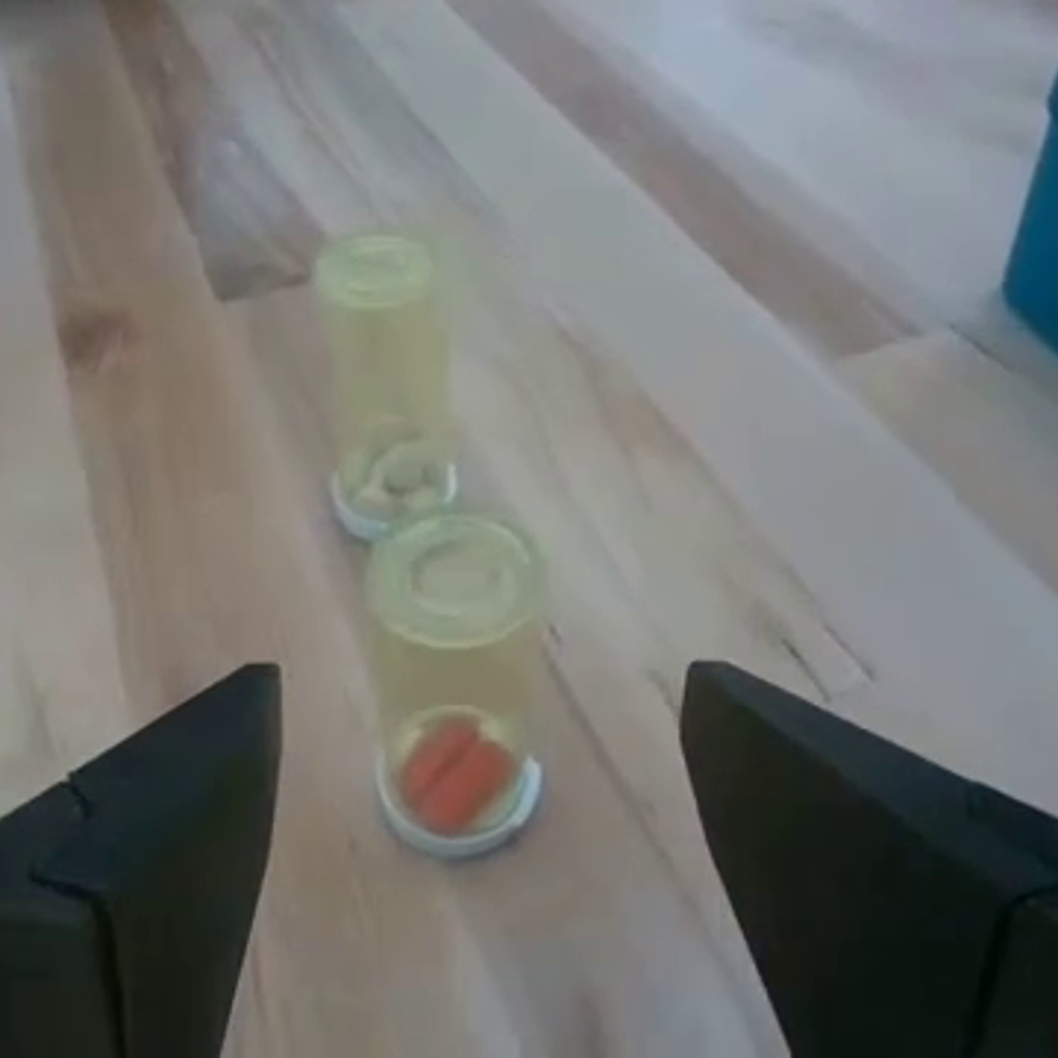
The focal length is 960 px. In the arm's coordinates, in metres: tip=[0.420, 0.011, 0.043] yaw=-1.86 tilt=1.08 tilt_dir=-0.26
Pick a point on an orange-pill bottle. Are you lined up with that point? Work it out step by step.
Orange-pill bottle: pixel (454, 683)
Spot straight below the gripper: (474, 893)
Error right in the image ~ -0.003 m
Error up in the image ~ 0.010 m
Image right, in the arm's axes = (cos(yaw), sin(yaw)) = (cos(-1.86), sin(-1.86)) = (-0.285, -0.958)
Image up, in the arm's axes = (-sin(yaw), cos(yaw)) = (0.958, -0.285)
Move = error right * image right + error up * image up = -0.003 * (-0.285, -0.958) + 0.010 * (0.958, -0.285) = (0.010, 0.000) m
New position = tip + move = (0.420, 0.011) + (0.010, 0.000) = (0.430, 0.011) m
Length of the move = sqrt(0.010**2 + 0.000**2) = 0.010 m
Lined up (within 0.02 m)? 0.010 < 0.02, so yes
